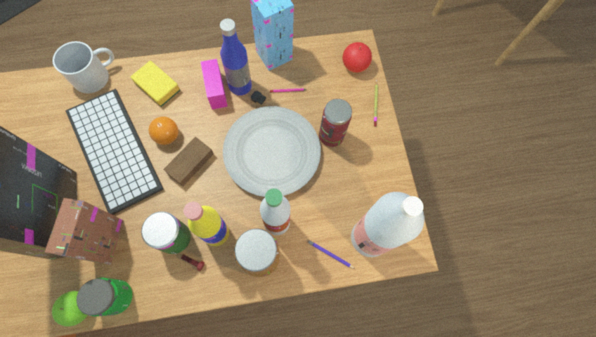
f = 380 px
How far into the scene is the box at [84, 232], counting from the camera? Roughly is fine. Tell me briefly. 71 centimeters from the camera.
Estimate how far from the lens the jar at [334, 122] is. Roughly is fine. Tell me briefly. It's about 81 centimeters away.
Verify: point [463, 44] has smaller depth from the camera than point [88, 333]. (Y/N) N
